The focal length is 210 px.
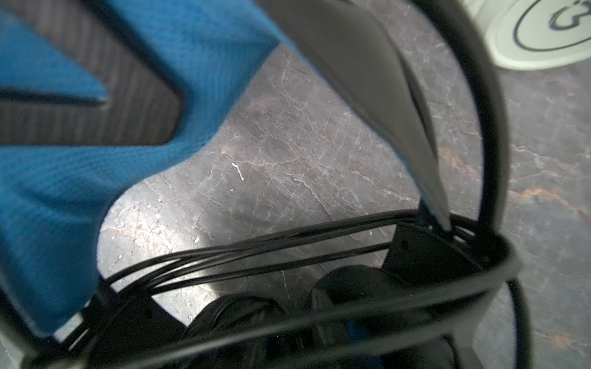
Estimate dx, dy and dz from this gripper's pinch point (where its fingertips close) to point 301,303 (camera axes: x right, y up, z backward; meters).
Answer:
(0.011, -0.036, -0.065)

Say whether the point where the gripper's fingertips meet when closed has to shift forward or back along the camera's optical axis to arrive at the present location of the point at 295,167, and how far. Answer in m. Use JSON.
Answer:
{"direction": "forward", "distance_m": 0.073}

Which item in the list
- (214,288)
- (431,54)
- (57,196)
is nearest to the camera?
(57,196)

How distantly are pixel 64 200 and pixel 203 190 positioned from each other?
0.097 meters

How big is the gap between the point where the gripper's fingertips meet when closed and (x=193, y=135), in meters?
0.077

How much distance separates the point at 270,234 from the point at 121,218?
0.114 m

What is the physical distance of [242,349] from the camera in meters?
0.063

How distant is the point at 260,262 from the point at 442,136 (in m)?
0.181

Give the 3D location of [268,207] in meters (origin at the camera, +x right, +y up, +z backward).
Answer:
(-0.016, -0.018, -0.163)

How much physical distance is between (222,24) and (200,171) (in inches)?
5.14

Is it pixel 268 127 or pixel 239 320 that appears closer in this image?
pixel 239 320

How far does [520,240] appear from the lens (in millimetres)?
172

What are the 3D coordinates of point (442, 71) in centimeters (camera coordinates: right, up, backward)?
(13.5, 9.3, -18.1)

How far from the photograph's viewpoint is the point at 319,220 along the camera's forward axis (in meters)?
0.165

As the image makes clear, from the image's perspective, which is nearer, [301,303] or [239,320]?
[239,320]

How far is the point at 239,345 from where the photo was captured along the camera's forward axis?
0.063 metres

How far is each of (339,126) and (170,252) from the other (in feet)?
0.535

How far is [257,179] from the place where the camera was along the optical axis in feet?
0.541

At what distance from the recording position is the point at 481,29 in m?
0.152

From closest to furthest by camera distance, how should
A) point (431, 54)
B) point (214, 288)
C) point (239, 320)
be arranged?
point (239, 320)
point (214, 288)
point (431, 54)

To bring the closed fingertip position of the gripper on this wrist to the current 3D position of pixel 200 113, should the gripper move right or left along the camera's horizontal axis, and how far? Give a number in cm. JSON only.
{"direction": "left", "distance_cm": 2.5}

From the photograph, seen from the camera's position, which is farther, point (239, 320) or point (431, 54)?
point (431, 54)

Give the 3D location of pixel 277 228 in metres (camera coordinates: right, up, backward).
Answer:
(-0.009, -0.033, -0.162)

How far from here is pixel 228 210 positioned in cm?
16.2

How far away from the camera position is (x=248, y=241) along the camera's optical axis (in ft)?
0.526

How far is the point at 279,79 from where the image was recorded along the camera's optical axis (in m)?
0.173

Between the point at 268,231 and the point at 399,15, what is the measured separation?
210 mm
